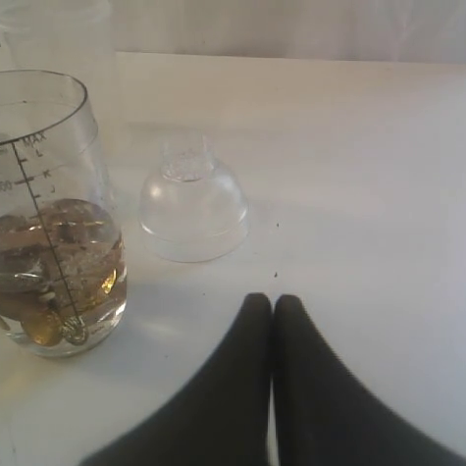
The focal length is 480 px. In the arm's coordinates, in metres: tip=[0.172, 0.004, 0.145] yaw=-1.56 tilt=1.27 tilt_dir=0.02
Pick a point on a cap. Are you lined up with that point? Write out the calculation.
Cap: at (194, 200)
Going straight down, the gripper lands: below the picture
Error right in the picture: about -0.055 m
Error up in the picture: about 0.207 m
Picture right, in the arm's axes = (cos(yaw), sin(yaw)) = (cos(-1.56), sin(-1.56)) = (0.011, -1.000)
Picture up, in the arm's axes = (-sin(yaw), cos(yaw)) = (1.000, 0.011)
Move = error right * picture right + error up * picture up = -0.055 * (0.011, -1.000) + 0.207 * (1.000, 0.011) = (0.206, 0.057) m
Target = tip + move = (0.172, 0.004) + (0.206, 0.057) = (0.378, 0.061) m
Distance to move = sqrt(0.206^2 + 0.057^2) = 0.214 m
Lined up (within 0.02 m)? 0.214 >= 0.02, so no
